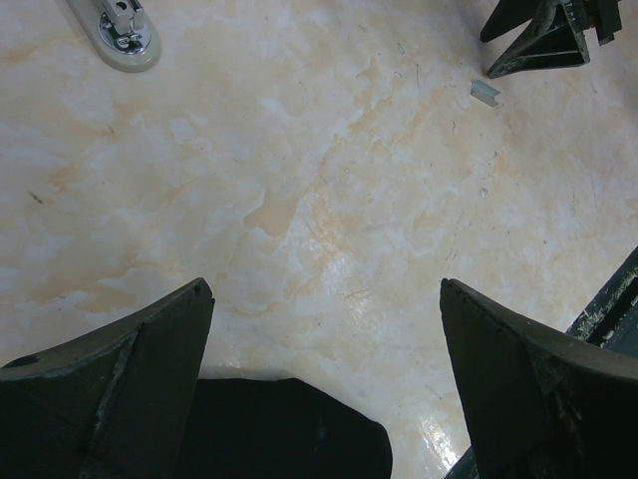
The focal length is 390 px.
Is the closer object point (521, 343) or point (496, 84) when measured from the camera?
point (521, 343)

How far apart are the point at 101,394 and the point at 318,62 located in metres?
0.277

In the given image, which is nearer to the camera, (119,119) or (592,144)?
(119,119)

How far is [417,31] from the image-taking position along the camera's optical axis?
34.2 cm

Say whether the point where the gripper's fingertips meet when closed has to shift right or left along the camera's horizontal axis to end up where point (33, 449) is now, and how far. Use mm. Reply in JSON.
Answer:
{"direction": "left", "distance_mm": 49}

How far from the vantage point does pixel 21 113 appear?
0.212 metres

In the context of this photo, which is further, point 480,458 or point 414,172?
point 414,172

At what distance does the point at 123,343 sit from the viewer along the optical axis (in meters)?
0.087

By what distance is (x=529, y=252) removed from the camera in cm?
37.0

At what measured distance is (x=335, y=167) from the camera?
291mm

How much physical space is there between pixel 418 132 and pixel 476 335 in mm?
250

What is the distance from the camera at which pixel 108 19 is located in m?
0.227

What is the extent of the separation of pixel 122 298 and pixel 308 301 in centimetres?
11.6

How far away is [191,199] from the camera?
245 millimetres

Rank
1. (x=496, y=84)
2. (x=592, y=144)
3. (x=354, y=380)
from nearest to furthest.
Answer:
(x=354, y=380) → (x=496, y=84) → (x=592, y=144)

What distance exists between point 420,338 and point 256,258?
0.475 ft

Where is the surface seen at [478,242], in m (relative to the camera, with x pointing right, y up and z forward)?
(0.137, -0.002, 0.344)

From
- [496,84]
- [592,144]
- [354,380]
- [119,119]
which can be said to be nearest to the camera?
[119,119]

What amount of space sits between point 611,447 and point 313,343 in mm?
217

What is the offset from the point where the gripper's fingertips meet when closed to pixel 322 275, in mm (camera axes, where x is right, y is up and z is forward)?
(-2, -6, 128)

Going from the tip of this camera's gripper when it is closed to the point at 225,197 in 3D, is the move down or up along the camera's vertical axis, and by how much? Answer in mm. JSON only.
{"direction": "up", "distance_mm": 47}

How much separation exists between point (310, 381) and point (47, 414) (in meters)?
0.216

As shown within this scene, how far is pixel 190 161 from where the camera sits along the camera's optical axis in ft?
0.813

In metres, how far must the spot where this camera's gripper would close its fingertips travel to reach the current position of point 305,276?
0.124

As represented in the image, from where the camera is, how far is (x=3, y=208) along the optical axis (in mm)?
204

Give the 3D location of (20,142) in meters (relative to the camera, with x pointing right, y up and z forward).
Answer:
(-0.166, 0.054, 0.211)

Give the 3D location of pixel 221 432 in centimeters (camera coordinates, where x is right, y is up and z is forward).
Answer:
(-5.9, -11.0, 22.1)
